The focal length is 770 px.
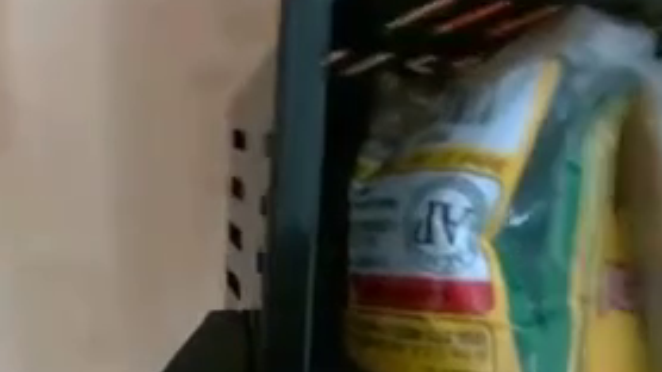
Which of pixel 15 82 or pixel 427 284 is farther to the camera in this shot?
pixel 15 82

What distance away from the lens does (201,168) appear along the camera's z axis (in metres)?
0.39

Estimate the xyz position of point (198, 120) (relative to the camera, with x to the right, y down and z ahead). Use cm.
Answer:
(-6.7, -3.3, 38.4)

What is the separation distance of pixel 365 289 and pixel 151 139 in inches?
11.29

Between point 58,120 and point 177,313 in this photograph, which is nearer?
point 58,120

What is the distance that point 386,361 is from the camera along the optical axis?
97mm

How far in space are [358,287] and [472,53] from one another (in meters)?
0.04

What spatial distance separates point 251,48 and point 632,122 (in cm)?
29.8

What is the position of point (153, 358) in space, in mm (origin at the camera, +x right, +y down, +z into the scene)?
(-91, 88, 381)

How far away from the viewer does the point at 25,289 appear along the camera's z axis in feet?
1.10

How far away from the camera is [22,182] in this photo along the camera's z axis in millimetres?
332

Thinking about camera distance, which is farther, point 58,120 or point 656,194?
point 58,120

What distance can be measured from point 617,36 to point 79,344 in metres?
0.31

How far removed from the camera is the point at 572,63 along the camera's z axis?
0.349ft

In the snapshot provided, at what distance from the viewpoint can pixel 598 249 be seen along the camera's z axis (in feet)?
0.38

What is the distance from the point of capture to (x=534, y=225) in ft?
0.35

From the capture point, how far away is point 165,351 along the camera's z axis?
385mm

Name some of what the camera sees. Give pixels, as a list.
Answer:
- black mesh bin (322, 184)
